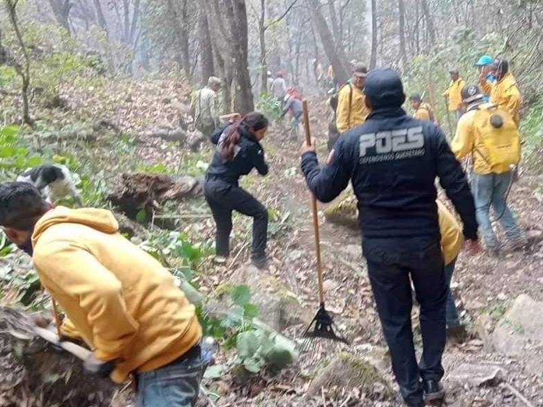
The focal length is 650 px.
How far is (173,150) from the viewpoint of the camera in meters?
13.1

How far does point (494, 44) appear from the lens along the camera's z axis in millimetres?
16050

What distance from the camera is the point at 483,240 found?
8110mm

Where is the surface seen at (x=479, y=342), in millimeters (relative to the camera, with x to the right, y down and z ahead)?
(1851, 1239, 5849)

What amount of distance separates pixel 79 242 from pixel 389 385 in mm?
2838

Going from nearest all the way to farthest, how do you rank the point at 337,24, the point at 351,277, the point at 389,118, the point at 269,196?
the point at 389,118 < the point at 351,277 < the point at 269,196 < the point at 337,24

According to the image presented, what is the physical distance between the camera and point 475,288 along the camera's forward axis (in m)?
7.15

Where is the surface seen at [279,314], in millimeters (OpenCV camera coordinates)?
(71, 1040, 6122)

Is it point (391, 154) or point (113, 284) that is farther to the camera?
point (391, 154)

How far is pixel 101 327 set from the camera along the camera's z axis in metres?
2.54

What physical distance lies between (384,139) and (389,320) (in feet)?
3.79

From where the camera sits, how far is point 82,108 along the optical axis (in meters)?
14.0

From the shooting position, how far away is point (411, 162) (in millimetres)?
3869

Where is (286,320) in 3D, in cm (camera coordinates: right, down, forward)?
(14, 110, 612)

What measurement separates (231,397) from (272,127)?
46.5 ft

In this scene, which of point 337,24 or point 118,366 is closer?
point 118,366

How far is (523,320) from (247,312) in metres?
2.38

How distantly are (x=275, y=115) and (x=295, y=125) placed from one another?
108 cm

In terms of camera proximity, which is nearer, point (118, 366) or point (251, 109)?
point (118, 366)

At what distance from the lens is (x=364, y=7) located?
37080 mm

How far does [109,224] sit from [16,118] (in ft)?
30.7

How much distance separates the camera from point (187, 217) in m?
8.60

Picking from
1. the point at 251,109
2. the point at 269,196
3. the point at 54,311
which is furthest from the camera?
the point at 251,109
